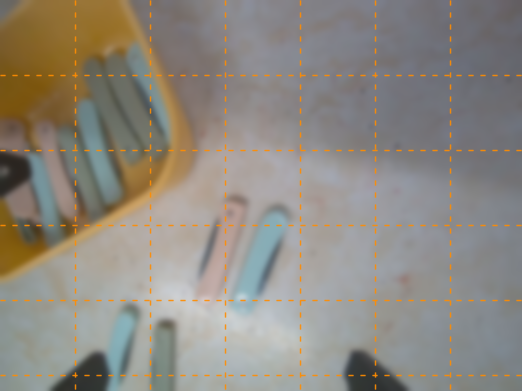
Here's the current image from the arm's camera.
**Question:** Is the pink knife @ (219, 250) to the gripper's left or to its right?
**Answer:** Left.

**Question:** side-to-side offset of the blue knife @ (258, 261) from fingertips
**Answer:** Right 24 millimetres.

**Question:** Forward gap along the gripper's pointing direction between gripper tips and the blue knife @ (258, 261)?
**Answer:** 121 millimetres.

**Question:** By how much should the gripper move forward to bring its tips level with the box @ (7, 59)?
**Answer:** 174 millimetres.

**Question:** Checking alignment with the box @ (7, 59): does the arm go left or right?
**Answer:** Left.

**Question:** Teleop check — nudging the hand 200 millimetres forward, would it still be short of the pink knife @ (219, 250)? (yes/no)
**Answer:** No.

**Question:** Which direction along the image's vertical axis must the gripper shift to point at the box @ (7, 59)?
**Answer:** Up.

